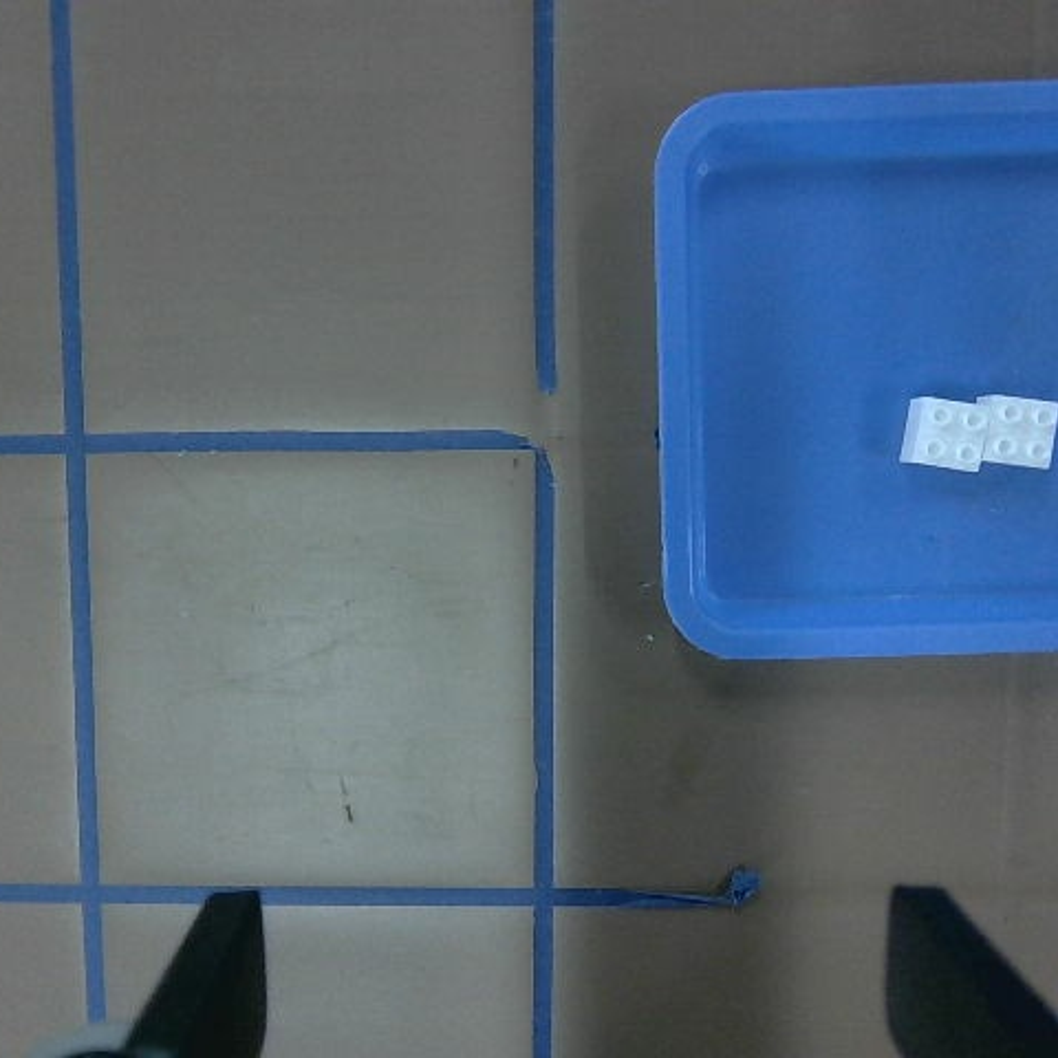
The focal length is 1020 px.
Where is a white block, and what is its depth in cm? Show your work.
Location: (944, 435)
Edge pixels: (906, 427), (985, 440)
Apparent size = sqrt((985 - 906)^2 + (440 - 427)^2) = 80 px
Actual size ≈ 3.6 cm
Distance from the camera = focal length * actual size / apparent size = 1020 * 3.6 / 80 = 45.9 cm
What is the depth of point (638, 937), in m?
0.538
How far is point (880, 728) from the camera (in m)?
0.525
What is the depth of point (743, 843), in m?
0.532
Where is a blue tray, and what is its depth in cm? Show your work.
Location: (876, 247)
Edge pixels: (927, 88), (939, 652)
Apparent size = sqrt((939 - 927)^2 + (652 - 88)^2) = 564 px
Actual size ≈ 26.3 cm
Distance from the camera = focal length * actual size / apparent size = 1020 * 26.3 / 564 = 47.6 cm
